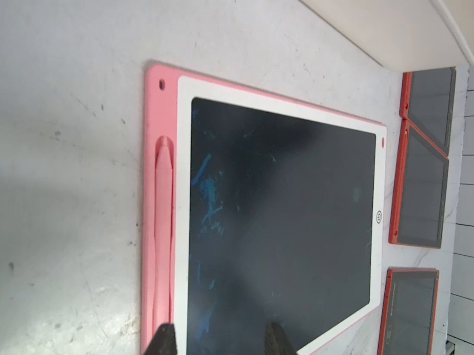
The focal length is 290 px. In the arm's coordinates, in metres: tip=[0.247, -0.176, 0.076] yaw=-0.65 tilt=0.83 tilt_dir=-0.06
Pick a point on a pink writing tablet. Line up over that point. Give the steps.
Pink writing tablet: at (278, 204)
Going straight down, the gripper lands at: (132, 281)
Gap right in the picture: about 0.109 m
Gap up in the picture: about 0.024 m
Picture right, in the arm's axes = (cos(yaw), sin(yaw)) = (cos(-0.65), sin(-0.65)) = (0.796, -0.605)
Picture up, in the arm's axes = (-sin(yaw), cos(yaw)) = (0.605, 0.796)
Move = gap right * picture right + gap up * picture up = 0.109 * (0.796, -0.605) + 0.024 * (0.605, 0.796) = (0.101, -0.047) m
New position = tip + move = (0.247, -0.176) + (0.101, -0.047) = (0.348, -0.223) m
Length of the move = sqrt(0.101^2 + (-0.047)^2) = 0.111 m
Lined up before moving (within 0.02 m)? 0.111 >= 0.02, so no
